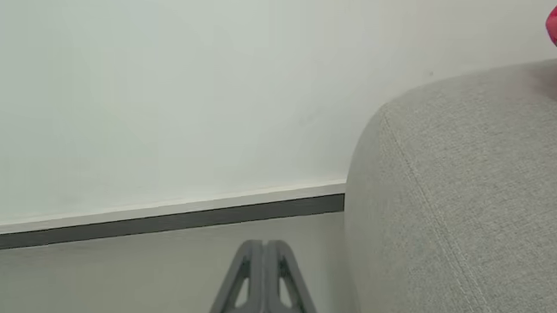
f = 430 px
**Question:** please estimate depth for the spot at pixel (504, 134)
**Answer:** ~13 inches

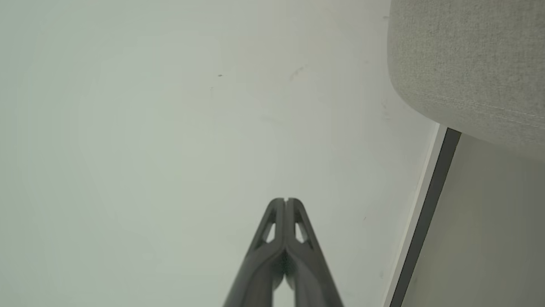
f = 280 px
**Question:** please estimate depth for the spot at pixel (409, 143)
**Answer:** ~26 inches

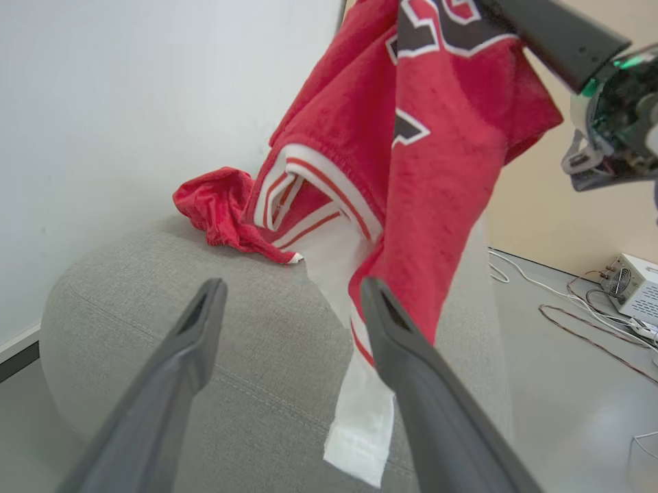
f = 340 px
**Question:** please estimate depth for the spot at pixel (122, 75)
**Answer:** ~23 inches

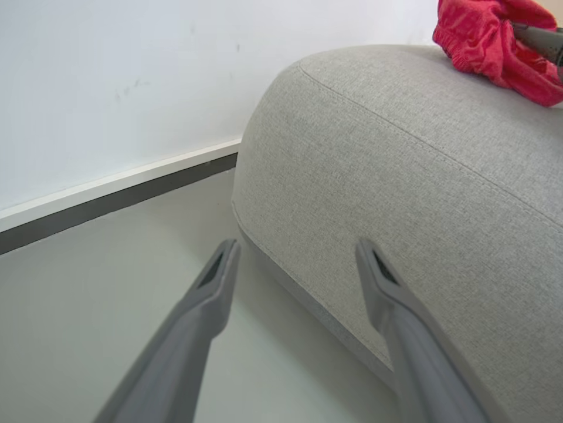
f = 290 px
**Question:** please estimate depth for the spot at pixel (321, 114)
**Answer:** ~11 inches

